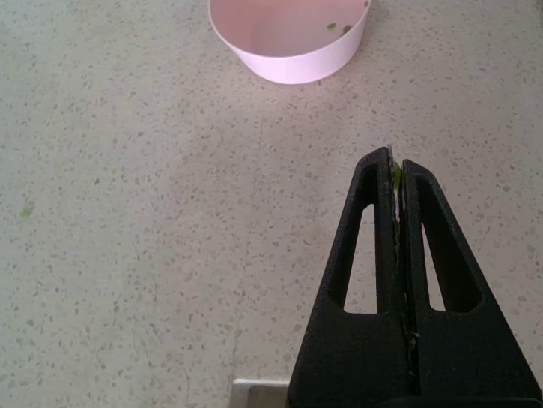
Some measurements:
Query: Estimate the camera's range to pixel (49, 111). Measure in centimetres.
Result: 41.0cm.
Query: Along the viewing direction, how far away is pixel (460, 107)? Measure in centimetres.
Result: 32.5cm.
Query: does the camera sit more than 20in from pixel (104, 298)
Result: Nope.
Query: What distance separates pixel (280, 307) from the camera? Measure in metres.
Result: 0.299m.
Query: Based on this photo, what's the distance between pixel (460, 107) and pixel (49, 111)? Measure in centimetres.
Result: 31.6cm.
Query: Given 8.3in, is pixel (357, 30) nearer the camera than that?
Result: Nope.
